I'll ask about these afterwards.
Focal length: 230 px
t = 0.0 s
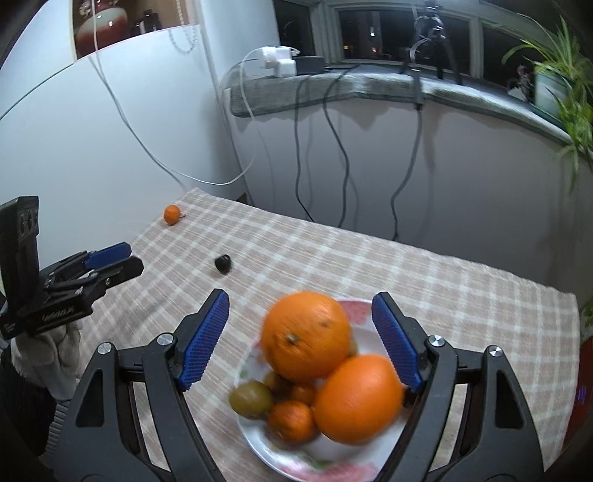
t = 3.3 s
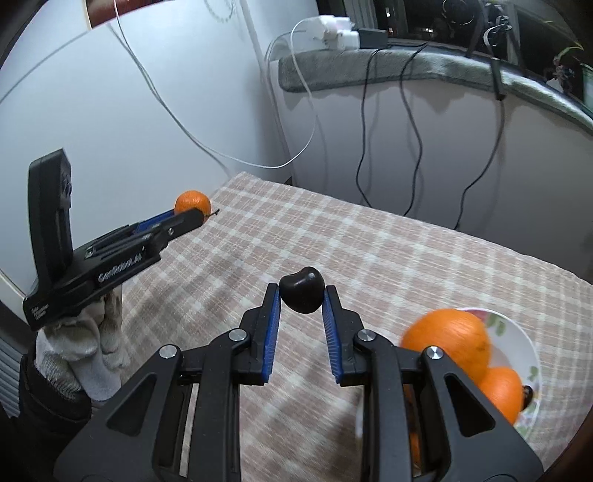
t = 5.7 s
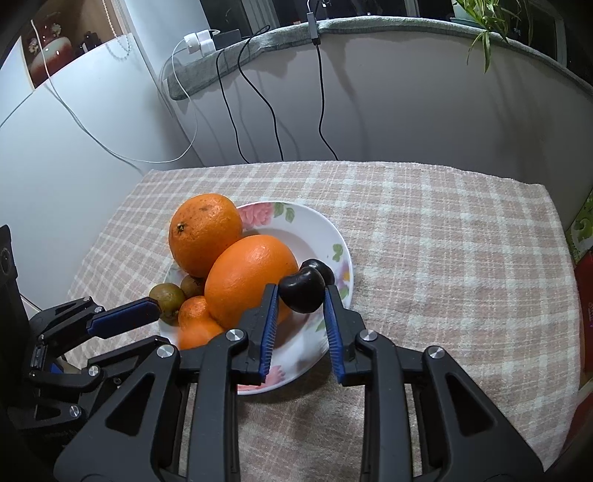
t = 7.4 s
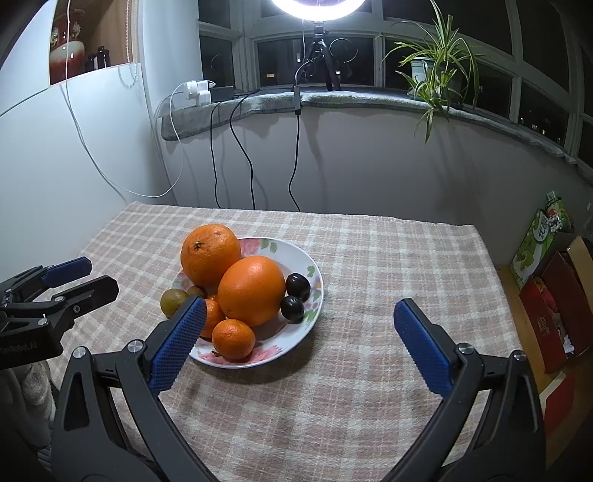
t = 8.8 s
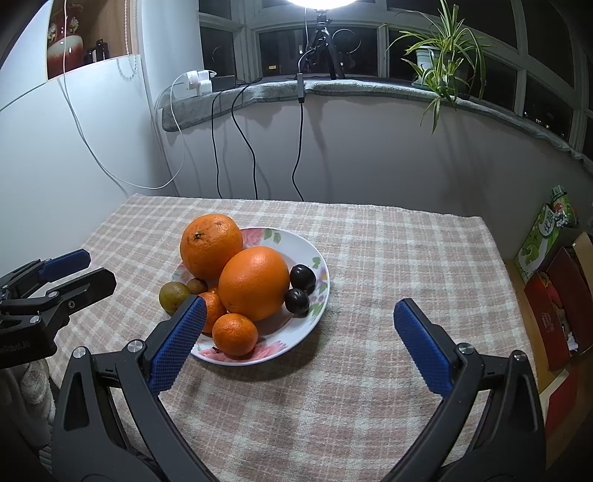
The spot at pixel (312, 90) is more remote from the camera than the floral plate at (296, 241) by 13.1 centimeters.
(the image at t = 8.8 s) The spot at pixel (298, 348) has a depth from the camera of 19.9 centimeters.
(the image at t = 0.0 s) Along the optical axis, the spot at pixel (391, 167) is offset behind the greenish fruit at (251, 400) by 27.2 centimeters.
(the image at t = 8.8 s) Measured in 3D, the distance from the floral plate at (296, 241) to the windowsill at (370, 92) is 35.5 centimeters.
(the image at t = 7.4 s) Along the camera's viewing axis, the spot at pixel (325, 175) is 54.5 centimeters out.
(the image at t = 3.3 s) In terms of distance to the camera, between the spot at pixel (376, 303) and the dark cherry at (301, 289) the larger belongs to the spot at pixel (376, 303).
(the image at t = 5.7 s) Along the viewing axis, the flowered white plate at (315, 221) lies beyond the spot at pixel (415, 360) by 13.5 centimeters.
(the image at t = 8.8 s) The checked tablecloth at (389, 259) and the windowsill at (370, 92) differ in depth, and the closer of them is the checked tablecloth.
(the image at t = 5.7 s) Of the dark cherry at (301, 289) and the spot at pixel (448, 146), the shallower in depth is the dark cherry at (301, 289).
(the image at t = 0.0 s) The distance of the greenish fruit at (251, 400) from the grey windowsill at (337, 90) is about 44.7 centimeters.
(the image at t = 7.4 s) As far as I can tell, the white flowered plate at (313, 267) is 25.6 centimeters from the camera.
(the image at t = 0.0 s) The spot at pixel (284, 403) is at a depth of 14.5 centimeters.
